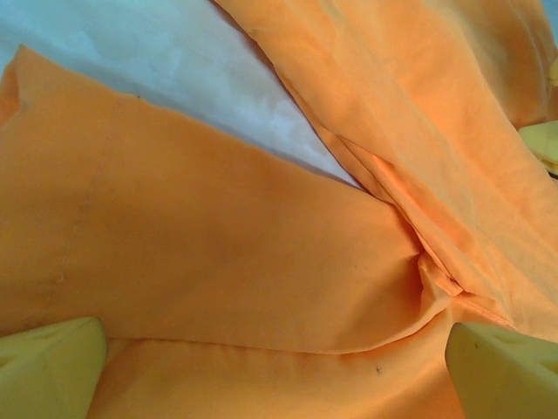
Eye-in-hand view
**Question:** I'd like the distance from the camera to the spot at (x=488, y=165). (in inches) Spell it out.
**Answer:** Nine inches.

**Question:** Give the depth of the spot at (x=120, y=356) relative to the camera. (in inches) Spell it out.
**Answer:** Four inches.

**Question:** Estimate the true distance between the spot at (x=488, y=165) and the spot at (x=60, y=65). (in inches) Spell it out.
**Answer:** Nine inches.

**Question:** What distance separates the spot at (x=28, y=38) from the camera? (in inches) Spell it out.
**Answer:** Four inches.

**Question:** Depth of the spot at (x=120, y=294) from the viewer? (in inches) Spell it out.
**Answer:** Four inches.

